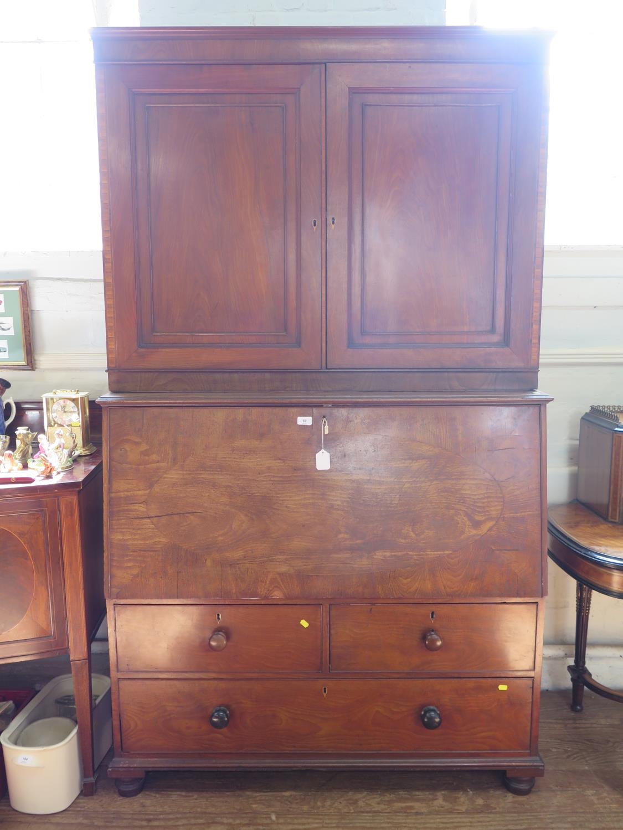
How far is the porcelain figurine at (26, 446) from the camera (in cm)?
209.8
